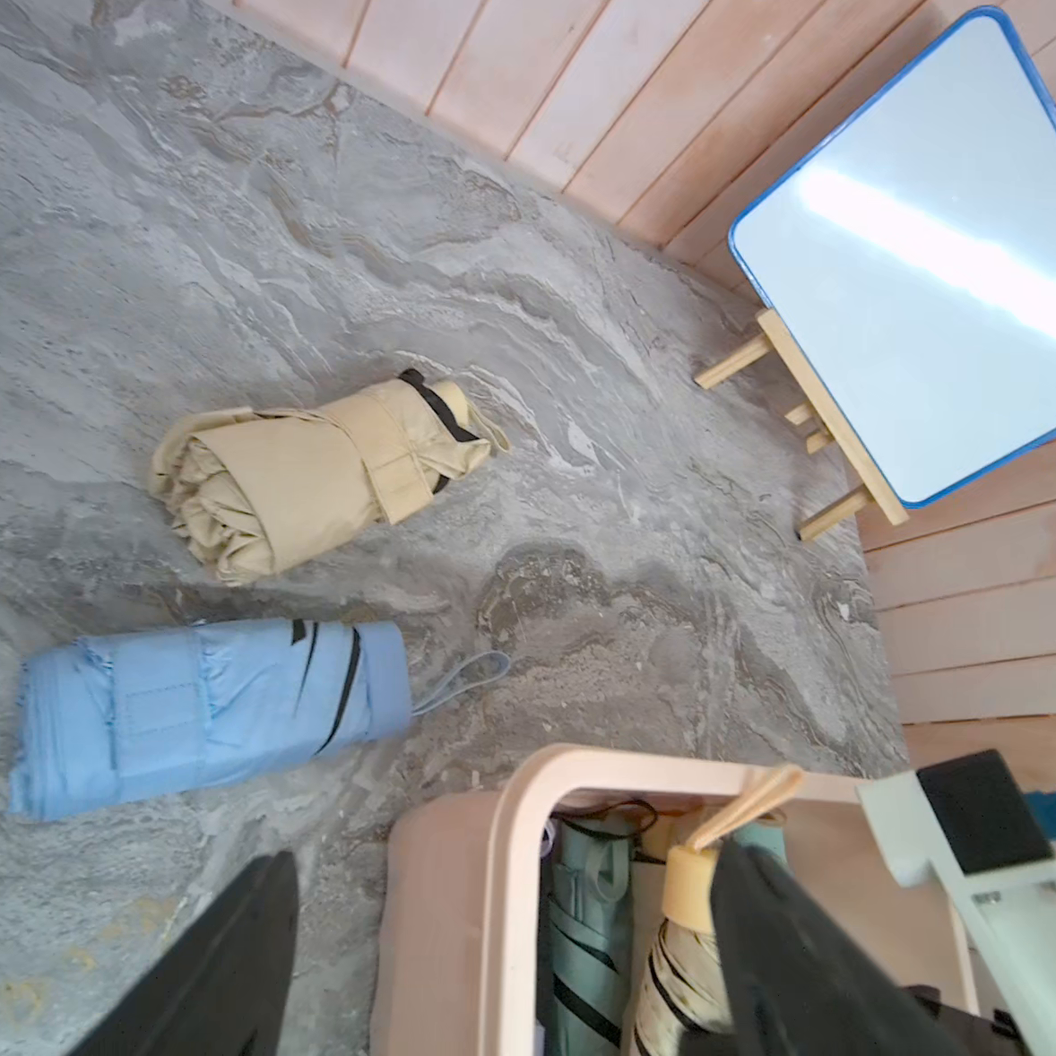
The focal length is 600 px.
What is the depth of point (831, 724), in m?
0.543
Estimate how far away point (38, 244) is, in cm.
28.2
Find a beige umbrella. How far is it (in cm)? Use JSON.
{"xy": [268, 482], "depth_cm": 25.6}
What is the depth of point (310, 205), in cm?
37.3
